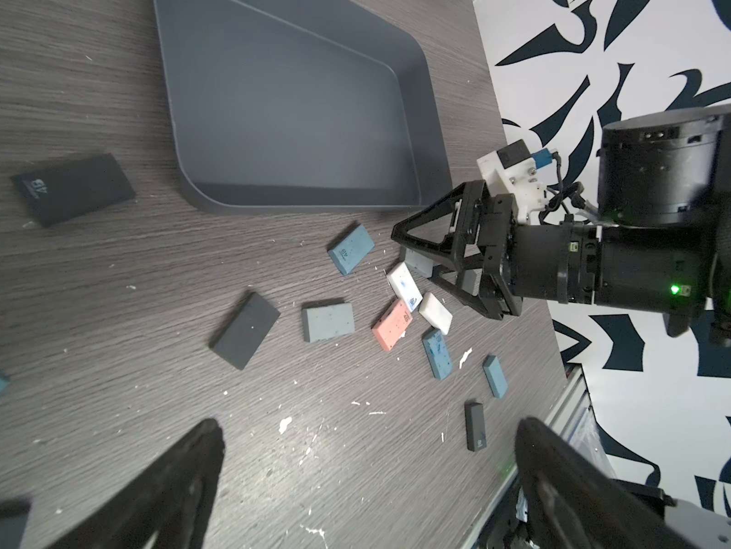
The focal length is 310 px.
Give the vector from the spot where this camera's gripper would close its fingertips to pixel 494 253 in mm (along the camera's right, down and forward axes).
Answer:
(92, -62, 121)

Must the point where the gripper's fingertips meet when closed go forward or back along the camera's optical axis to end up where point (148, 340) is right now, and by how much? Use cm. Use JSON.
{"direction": "forward", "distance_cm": 8.6}

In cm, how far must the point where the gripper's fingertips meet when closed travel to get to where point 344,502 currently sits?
19.9

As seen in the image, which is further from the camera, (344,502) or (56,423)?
(344,502)

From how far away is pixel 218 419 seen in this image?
20.1cm

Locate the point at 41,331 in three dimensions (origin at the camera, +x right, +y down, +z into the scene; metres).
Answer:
(-0.165, 0.027, 0.155)

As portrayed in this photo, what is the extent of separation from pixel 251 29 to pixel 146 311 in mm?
230

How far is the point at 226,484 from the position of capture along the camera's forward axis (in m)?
0.199

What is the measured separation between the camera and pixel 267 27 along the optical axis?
10.42 inches

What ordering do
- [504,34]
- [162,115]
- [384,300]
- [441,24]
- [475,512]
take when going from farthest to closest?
[504,34]
[441,24]
[475,512]
[384,300]
[162,115]

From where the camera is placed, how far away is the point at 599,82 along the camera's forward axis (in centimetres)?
51.1

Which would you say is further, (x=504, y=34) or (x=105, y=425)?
(x=504, y=34)

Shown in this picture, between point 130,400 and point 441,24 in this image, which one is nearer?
point 130,400

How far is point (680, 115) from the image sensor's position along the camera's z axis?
16.3cm

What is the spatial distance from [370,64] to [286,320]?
0.288 meters

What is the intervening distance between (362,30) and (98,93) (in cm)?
24.4

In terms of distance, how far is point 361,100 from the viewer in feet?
1.075

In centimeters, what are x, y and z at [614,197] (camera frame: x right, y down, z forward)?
(15.2, -4.4, 18.6)

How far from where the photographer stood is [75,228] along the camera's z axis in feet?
0.554

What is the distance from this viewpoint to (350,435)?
26.3 centimetres

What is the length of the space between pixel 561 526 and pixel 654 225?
177 millimetres

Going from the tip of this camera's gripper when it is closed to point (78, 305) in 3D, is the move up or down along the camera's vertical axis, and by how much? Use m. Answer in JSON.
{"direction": "up", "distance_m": 0.032}

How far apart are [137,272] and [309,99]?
201mm

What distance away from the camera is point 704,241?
0.573 feet

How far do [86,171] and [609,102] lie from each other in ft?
2.282

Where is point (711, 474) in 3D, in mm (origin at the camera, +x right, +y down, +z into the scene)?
(581, 314, 526)

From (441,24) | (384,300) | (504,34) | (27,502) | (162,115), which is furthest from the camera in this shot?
(504,34)
